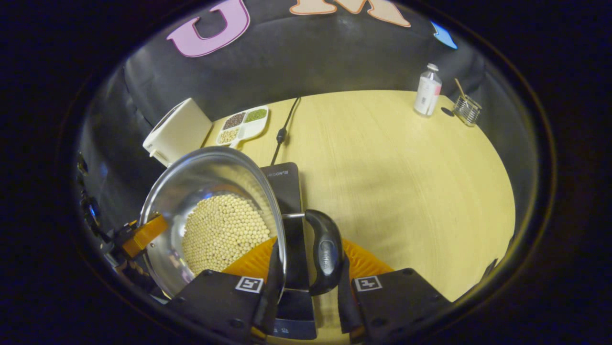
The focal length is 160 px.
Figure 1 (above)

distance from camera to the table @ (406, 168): 0.25 meters.
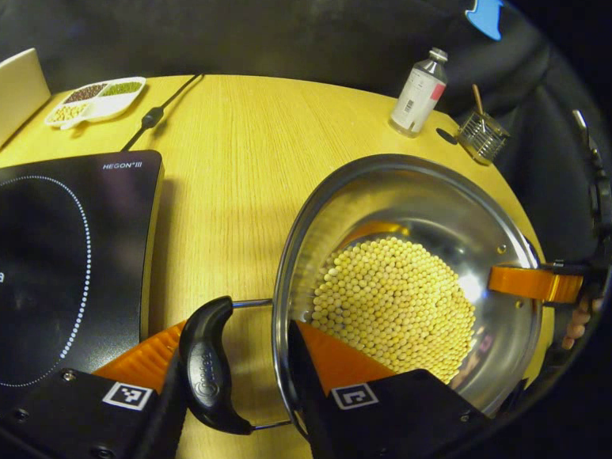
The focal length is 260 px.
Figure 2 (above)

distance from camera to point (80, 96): 0.23 meters.
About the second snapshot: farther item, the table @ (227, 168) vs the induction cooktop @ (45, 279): The table.
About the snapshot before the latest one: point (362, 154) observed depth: 0.29 meters.
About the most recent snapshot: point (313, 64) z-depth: 0.39 meters.
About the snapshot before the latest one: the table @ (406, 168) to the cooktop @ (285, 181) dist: 0.23 meters.
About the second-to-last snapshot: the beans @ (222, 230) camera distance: 0.20 meters.
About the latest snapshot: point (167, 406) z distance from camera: 0.06 meters.
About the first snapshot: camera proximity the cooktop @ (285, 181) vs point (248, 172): Point (248, 172).
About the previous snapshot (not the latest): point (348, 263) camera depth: 0.09 meters.
